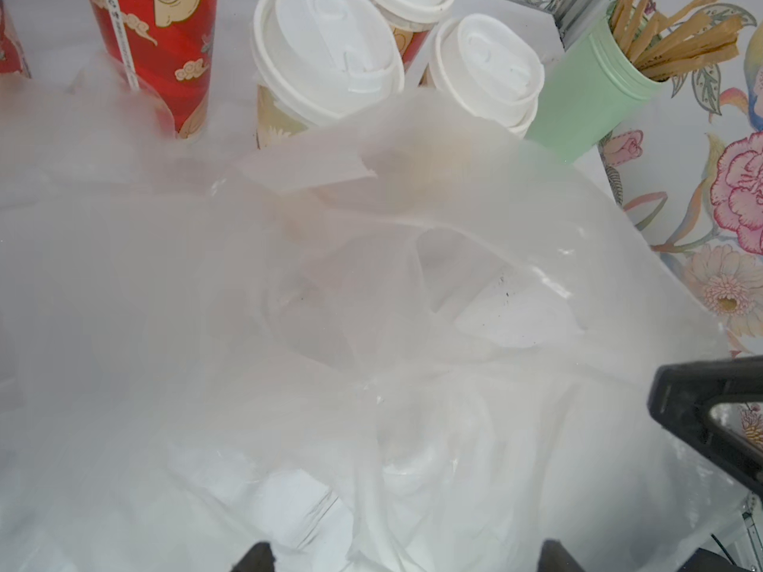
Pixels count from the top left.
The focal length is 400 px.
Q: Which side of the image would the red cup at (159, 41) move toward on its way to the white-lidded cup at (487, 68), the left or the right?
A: Right
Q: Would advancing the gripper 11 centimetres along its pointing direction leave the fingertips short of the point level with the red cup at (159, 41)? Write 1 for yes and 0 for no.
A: 1
